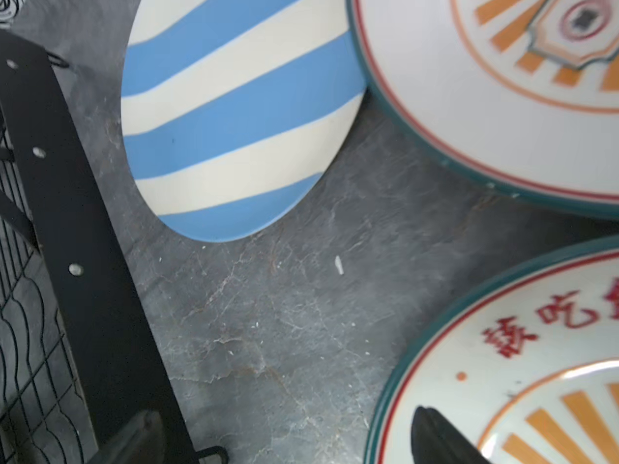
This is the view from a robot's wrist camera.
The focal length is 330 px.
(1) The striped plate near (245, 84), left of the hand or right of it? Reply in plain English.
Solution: Horizontally, the striped plate near (245, 84) is offset from the gripper to the left.
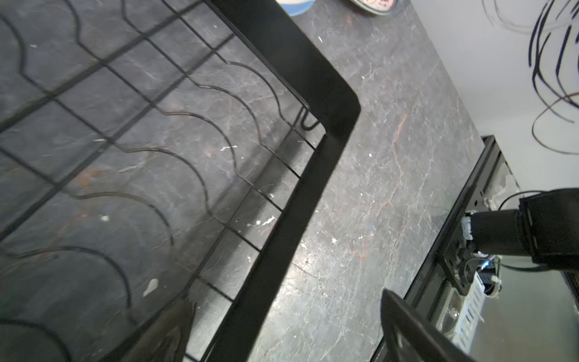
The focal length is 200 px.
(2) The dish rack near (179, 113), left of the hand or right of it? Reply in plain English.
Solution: Horizontally, the dish rack near (179, 113) is offset from the gripper to the left.
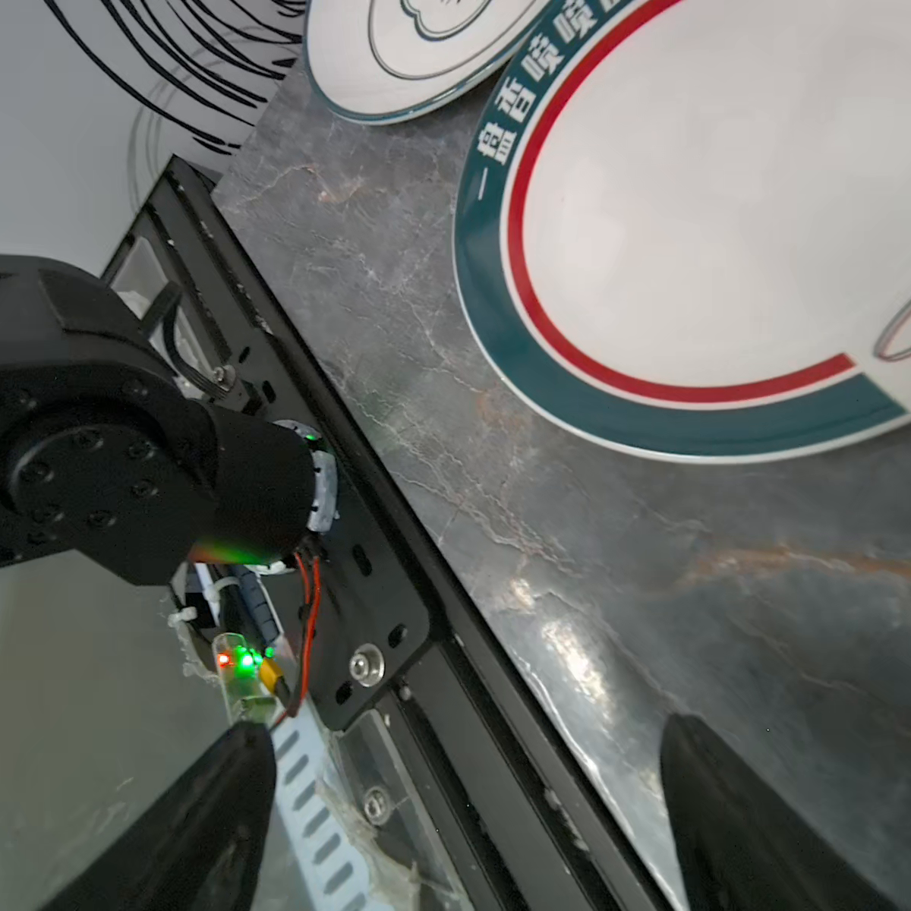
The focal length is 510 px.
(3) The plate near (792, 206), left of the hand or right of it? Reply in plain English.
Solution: Horizontally, the plate near (792, 206) is offset from the gripper to the right.
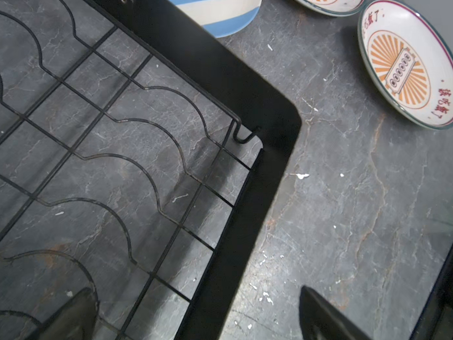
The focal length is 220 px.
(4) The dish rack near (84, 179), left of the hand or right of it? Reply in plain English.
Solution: Horizontally, the dish rack near (84, 179) is offset from the gripper to the left.
